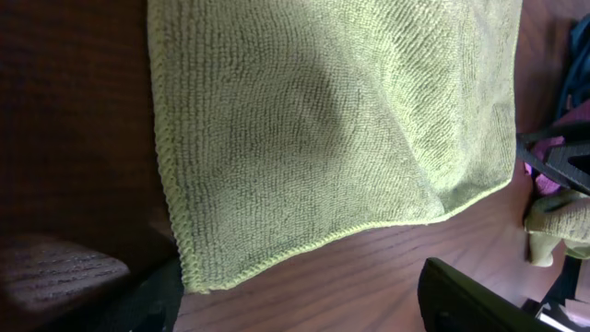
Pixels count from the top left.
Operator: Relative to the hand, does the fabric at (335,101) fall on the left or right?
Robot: Looks like right.
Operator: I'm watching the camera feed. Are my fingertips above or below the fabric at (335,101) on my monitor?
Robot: In the frame, the fingertips are below the fabric at (335,101).
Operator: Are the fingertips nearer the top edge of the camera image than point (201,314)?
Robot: Yes.
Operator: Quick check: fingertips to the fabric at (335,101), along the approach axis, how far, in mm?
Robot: 47 mm more.
